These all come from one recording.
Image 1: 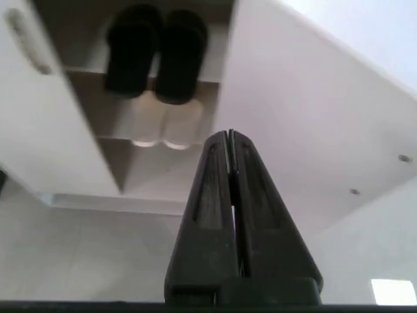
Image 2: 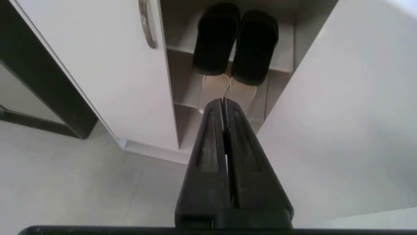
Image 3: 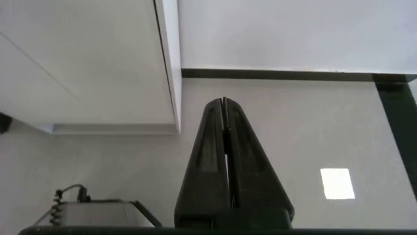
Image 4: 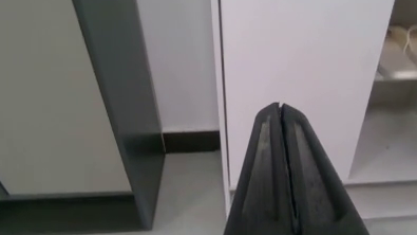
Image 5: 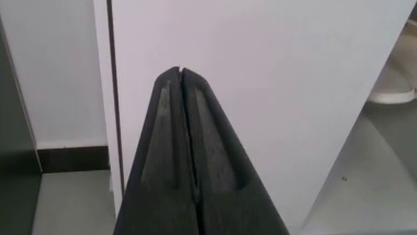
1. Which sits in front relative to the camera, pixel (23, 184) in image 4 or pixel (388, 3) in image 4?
Pixel (388, 3) in image 4 is nearer.
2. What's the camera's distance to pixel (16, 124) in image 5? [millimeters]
Pixel (16, 124) in image 5 sits about 509 mm away.
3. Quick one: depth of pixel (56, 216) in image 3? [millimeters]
Close to 660 mm.
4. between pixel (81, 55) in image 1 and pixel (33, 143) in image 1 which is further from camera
It would be pixel (33, 143) in image 1.
